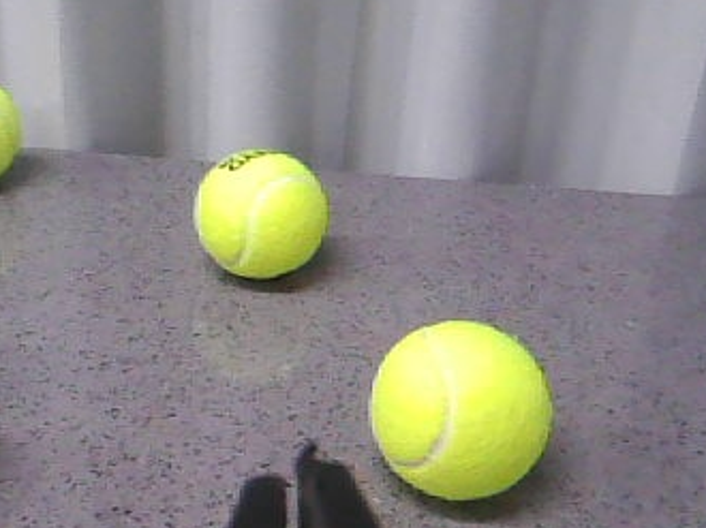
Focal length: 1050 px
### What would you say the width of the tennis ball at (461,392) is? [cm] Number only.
6.5

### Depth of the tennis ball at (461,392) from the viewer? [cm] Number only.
36.9

